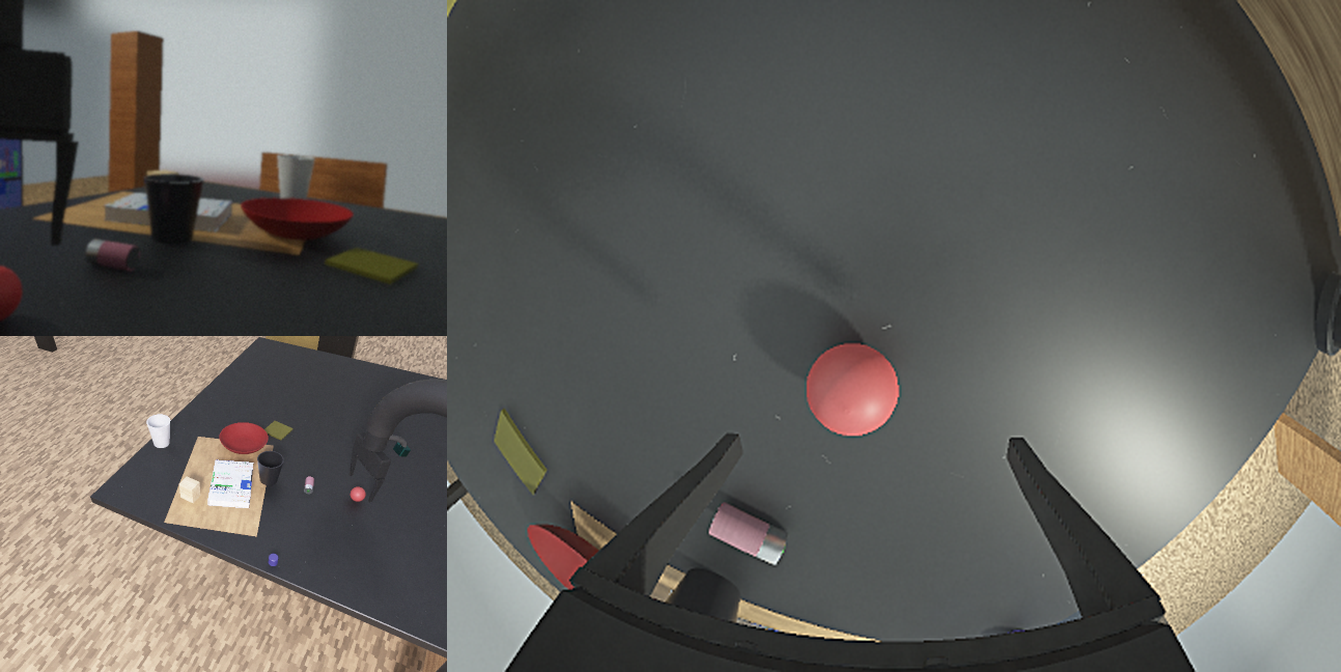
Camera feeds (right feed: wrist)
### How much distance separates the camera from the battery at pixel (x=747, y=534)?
about 194 mm

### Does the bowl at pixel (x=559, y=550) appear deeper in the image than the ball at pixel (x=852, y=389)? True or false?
true

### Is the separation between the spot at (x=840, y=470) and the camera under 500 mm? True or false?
true

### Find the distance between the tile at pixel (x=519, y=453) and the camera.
about 205 mm

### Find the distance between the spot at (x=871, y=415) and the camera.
about 147 mm

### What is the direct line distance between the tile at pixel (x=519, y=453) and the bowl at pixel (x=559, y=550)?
about 146 mm

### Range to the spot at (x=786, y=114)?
about 147 mm

